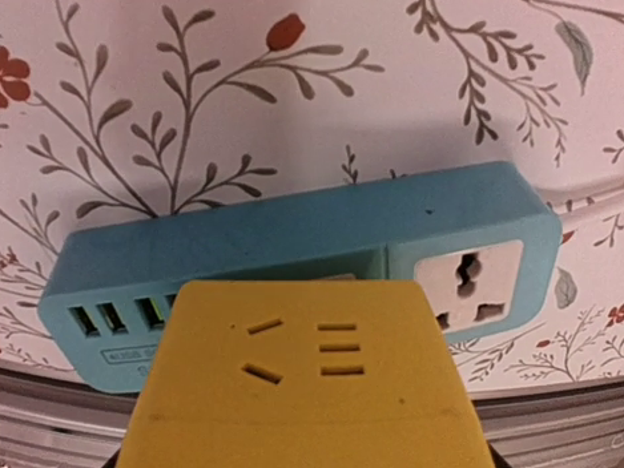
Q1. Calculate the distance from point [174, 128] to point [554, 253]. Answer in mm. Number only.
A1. 118

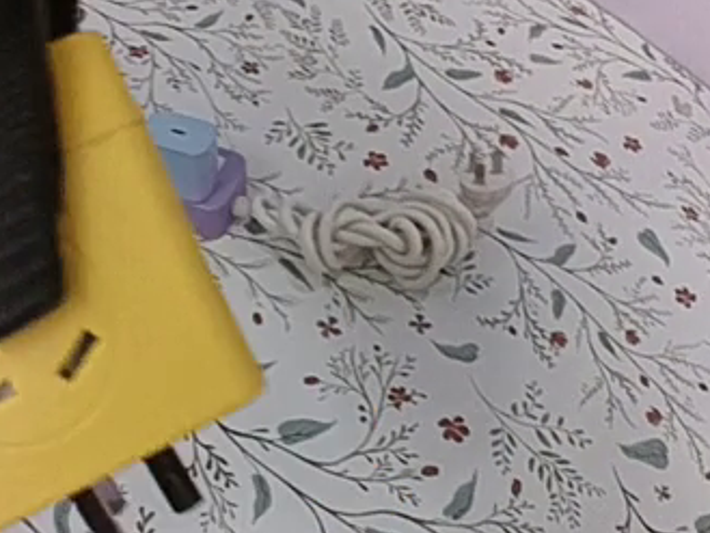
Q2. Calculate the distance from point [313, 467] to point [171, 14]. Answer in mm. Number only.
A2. 389

